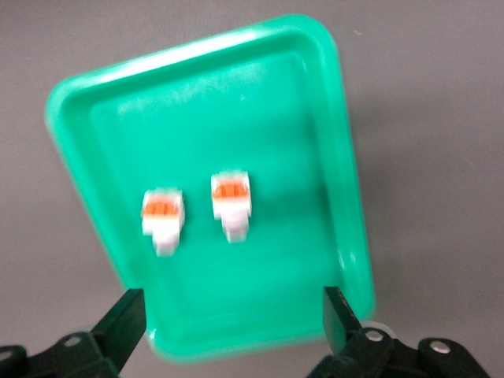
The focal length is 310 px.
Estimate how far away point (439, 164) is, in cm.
31.9
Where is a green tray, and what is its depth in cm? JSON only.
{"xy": [298, 94], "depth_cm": 29.7}
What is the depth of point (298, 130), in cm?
30.8
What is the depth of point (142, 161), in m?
0.322
